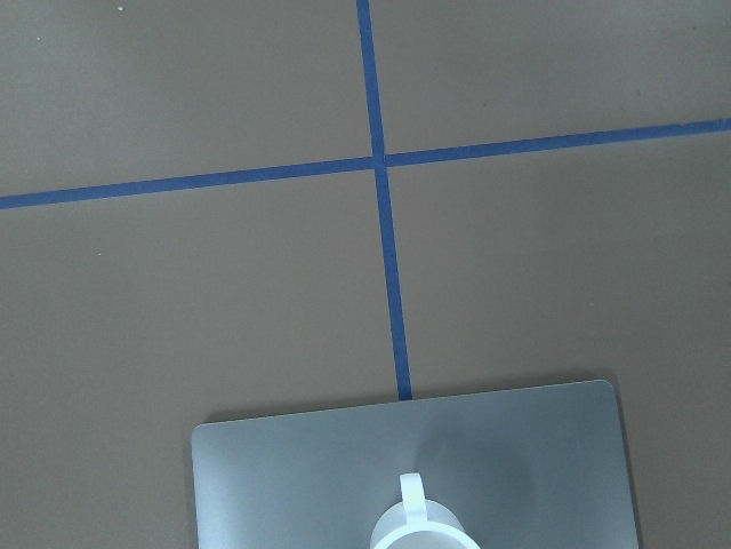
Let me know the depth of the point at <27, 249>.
roughly 41.4 centimeters

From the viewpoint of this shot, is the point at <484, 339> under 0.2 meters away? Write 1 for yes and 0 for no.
0

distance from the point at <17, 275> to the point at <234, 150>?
roughly 19.5 centimeters

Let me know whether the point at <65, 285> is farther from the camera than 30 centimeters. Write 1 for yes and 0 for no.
1

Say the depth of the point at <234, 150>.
roughly 41.8 centimeters

